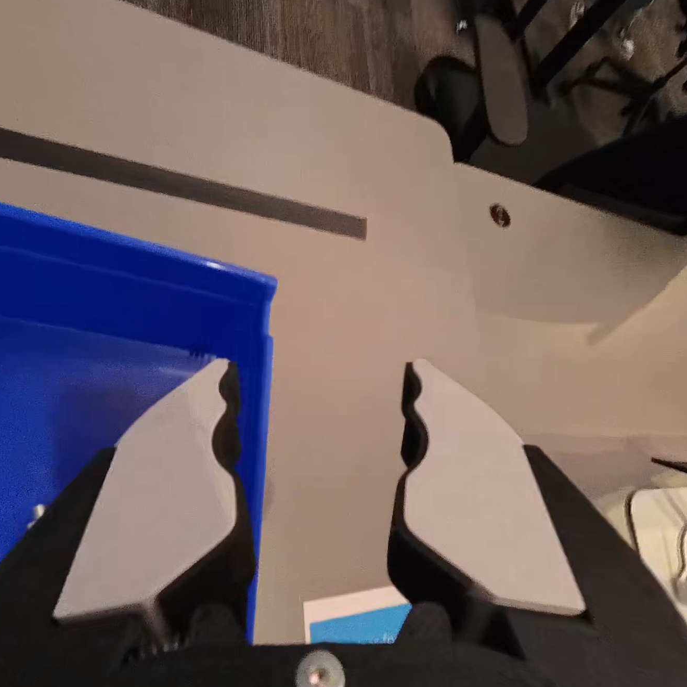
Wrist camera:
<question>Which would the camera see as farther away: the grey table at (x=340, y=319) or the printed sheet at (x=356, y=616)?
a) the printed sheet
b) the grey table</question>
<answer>b) the grey table</answer>
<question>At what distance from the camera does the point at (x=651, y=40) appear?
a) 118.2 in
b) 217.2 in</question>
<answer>a) 118.2 in</answer>
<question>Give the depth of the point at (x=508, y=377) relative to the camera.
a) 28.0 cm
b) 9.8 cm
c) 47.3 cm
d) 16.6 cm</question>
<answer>c) 47.3 cm</answer>
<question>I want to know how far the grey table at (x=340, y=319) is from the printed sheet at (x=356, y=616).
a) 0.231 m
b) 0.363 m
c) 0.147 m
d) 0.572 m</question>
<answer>a) 0.231 m</answer>
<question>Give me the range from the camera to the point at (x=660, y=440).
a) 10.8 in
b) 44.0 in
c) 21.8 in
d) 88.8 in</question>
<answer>c) 21.8 in</answer>
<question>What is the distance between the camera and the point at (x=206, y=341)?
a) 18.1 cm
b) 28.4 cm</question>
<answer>b) 28.4 cm</answer>
